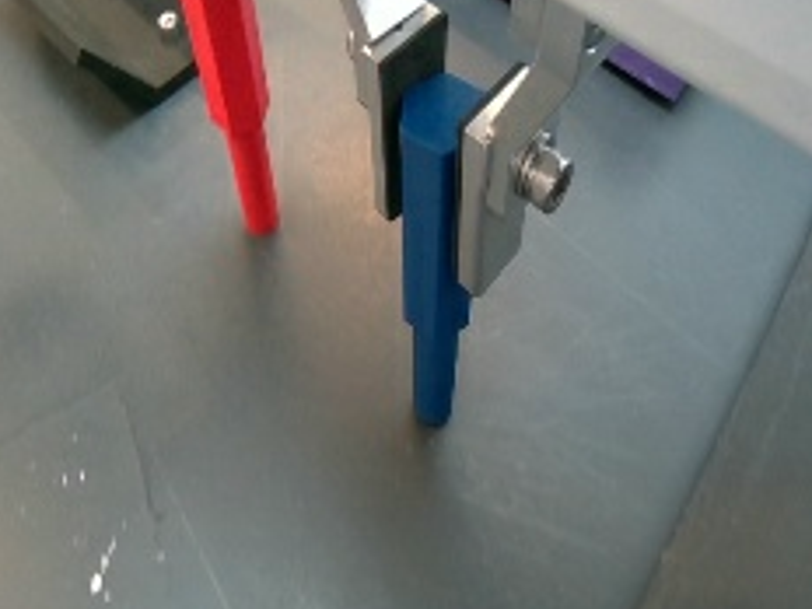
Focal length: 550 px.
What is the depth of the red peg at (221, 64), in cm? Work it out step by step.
Physical size ≈ 2.2 cm
Opposite edges: (196, 69), (261, 58)
Apparent size = sqrt((261 - 196)^2 + (69 - 58)^2) = 66 px
Depth = focal length * physical size / apparent size = 550 * 2.2 / 66 = 18.3 cm
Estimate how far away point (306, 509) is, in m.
0.191
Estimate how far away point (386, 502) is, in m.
0.193
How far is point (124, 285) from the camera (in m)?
0.227
